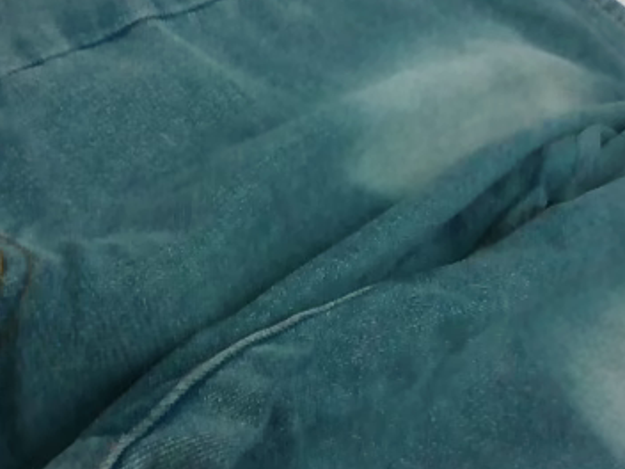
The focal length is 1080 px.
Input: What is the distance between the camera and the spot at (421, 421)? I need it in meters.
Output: 0.291 m from the camera.
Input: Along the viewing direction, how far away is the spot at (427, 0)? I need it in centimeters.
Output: I'd estimate 44.7 cm.
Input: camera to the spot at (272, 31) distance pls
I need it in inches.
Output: Somewhere near 15.0 in.
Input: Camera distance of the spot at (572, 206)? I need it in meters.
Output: Estimated at 0.353 m.
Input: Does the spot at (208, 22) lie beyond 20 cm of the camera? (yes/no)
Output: Yes.
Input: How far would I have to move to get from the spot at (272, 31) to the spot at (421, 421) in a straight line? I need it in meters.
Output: 0.157 m
